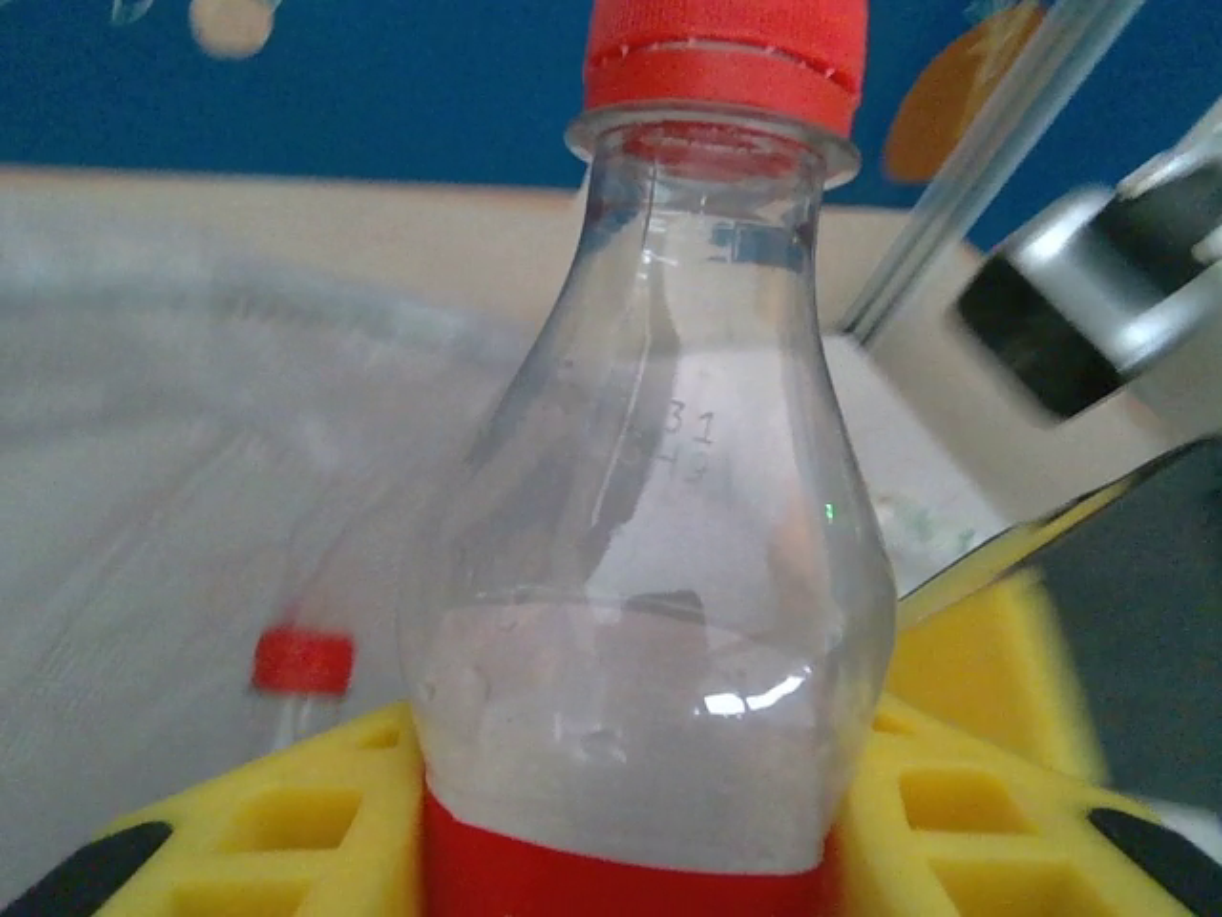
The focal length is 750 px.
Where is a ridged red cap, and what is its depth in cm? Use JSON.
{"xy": [724, 54], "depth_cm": 7.2}
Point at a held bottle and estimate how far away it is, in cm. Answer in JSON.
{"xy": [650, 518], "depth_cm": 6.8}
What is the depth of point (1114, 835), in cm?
6.1
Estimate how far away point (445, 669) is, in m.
0.067
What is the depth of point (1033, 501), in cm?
71.2
